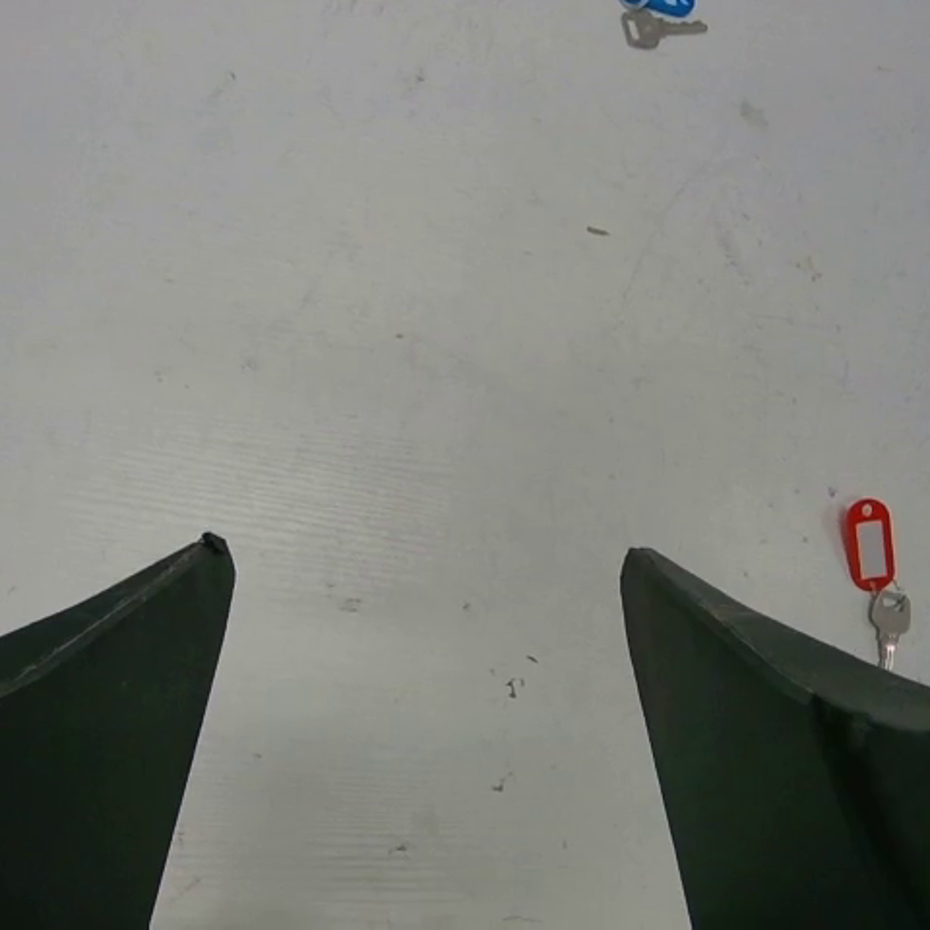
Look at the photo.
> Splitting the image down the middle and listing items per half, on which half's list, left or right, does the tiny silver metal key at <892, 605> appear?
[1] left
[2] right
2
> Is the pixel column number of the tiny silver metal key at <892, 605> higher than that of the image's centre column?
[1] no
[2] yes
2
